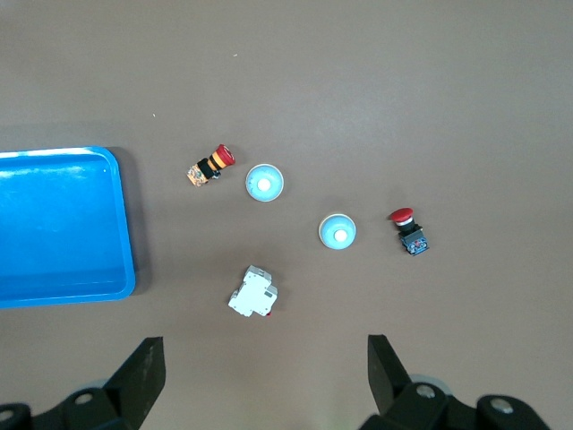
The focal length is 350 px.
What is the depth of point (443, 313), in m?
0.646
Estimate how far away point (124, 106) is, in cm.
57.3
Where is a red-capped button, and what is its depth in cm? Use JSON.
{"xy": [403, 214], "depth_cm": 58.6}
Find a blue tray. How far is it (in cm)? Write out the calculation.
Location: (64, 237)
Endpoints: (57, 148), (68, 303)
Span in pixels = √((68 - 57)² + (303 - 148)²) = 155 px
True span ≈ 26.3 cm
Distance from the camera = focal length · true span / span in pixels = 350 · 26.3 / 155 = 59.4 cm
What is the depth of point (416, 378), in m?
0.670
